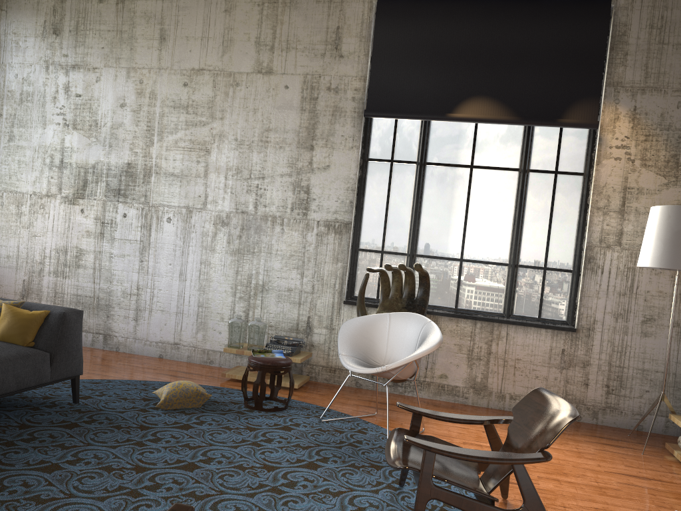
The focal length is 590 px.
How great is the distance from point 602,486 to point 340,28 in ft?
17.4

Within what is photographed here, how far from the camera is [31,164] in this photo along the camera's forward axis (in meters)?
7.58

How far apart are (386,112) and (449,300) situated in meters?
2.20

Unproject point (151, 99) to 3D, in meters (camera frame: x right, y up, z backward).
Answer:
(-2.31, 2.14, -7.21)

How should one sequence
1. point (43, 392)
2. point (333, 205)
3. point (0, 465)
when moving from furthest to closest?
point (333, 205)
point (43, 392)
point (0, 465)

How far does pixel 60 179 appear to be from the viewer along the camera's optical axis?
295 inches

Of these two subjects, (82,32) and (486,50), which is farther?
(82,32)

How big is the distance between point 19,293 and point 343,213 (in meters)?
4.41

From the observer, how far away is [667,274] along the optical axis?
19.7ft

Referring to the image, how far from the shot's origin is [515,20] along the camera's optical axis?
6.25m

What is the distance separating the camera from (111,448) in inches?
162

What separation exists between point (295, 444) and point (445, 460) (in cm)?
136

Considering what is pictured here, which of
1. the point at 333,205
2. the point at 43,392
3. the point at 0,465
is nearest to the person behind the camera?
the point at 0,465

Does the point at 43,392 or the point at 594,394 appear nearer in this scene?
the point at 43,392

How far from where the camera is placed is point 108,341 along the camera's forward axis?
739cm

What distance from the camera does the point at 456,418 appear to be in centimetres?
380

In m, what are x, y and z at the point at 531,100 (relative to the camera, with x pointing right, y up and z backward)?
(2.02, 1.85, -6.24)

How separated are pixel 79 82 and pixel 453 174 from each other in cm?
480

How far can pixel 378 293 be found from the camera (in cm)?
675

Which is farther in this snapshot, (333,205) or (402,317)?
(333,205)

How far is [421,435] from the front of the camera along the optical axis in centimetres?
385

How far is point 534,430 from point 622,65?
4374 mm

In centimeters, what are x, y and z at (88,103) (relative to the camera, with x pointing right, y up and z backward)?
(-317, 215, -740)
